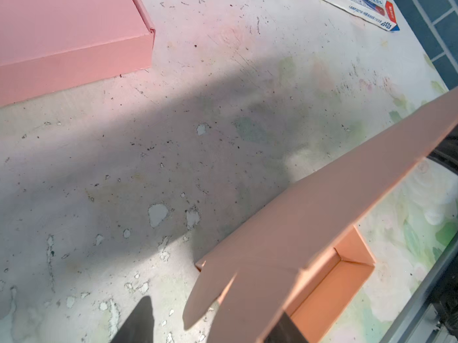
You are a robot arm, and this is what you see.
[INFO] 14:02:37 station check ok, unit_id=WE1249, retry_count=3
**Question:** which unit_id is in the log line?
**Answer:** WE1249

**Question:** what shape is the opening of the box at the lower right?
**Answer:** It looks rectangular.

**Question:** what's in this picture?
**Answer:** A wrist or gripper camera view of a worn, paint-stained white surface with a pink box at the top left and an open pink box with its lid raised at the lower right.

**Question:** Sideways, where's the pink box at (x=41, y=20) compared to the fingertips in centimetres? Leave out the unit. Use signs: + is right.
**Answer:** -13.2

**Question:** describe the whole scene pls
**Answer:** A scuffed white work surface with chipped paint and faint coloured stains fills most of the view, with a broad shadow across it. A pink box is at the upper left, and another pink box with its flap up is at the lower right, near dark gripper tips at the bottom edge. Part of a white, blue and red item shows at the top, and blue tiles are visible in the top right corner.

